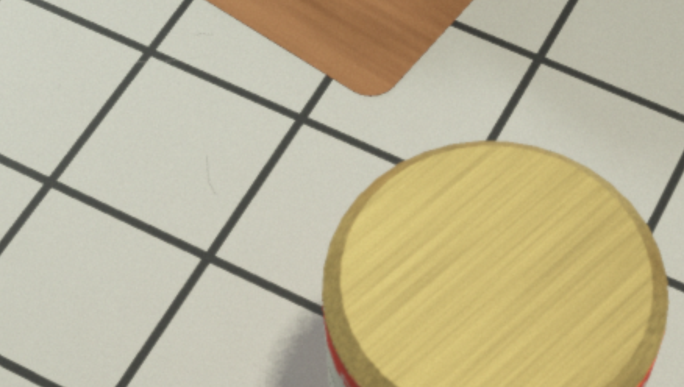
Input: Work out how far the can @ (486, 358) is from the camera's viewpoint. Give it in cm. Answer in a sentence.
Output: Judging by eye, the can @ (486, 358) is 29.9 centimeters from the camera.
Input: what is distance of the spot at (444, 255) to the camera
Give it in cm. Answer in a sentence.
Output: The distance between the lens and the spot at (444, 255) is 31.2 centimeters.
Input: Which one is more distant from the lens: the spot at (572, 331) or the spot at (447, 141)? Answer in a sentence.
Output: For the spot at (572, 331) versus the spot at (447, 141), the deeper object is the spot at (447, 141).
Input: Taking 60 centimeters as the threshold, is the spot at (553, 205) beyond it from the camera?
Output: no
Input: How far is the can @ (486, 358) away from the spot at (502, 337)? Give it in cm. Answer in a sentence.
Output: The straight-line distance between the can @ (486, 358) and the spot at (502, 337) is 0.6 centimeters.
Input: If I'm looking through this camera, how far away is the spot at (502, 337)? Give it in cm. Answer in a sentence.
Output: The spot at (502, 337) has a depth from the camera of 30.1 centimeters.
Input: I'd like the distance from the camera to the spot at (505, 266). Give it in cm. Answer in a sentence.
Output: The spot at (505, 266) lies at roughly 31.0 centimeters from the camera.
